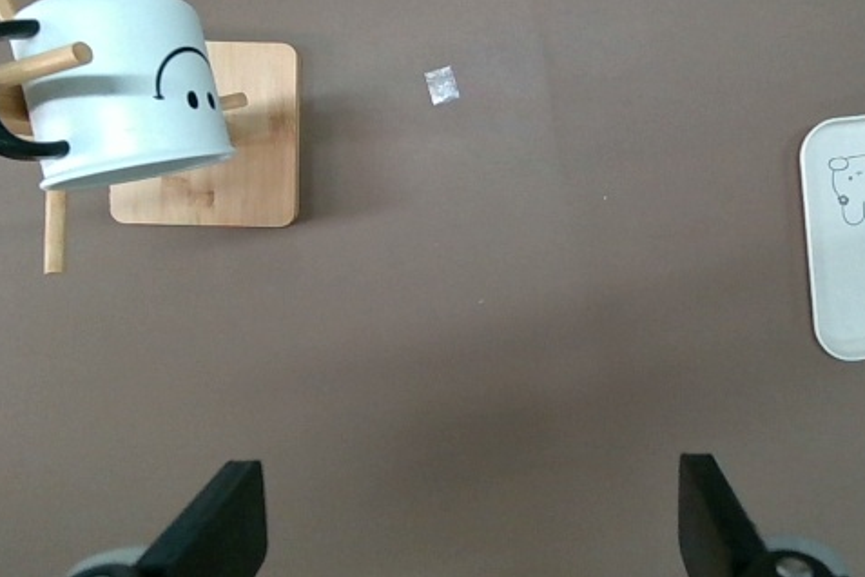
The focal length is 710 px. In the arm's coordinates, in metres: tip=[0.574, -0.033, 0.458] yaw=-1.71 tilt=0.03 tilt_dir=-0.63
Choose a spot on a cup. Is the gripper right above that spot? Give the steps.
Cup: pixel (116, 91)
Where the gripper would land: (503, 245)
Offset right in the image ≈ -0.178 m
Offset up in the image ≈ 0.111 m
Image right, in the arm's axes = (cos(yaw), sin(yaw)) = (cos(-1.71), sin(-1.71)) = (-0.139, -0.990)
Image up, in the arm's axes = (-sin(yaw), cos(yaw)) = (0.990, -0.139)
Move = offset right × image right + offset up × image up = -0.178 × (-0.139, -0.990) + 0.111 × (0.990, -0.139) = (0.135, 0.161) m
New position = tip + move = (0.574, -0.033) + (0.135, 0.161) = (0.709, 0.128) m
Length of the move = √(0.135² + 0.161²) = 0.210 m
Lined up (within 0.02 m)? 0.210 ≥ 0.02, so no
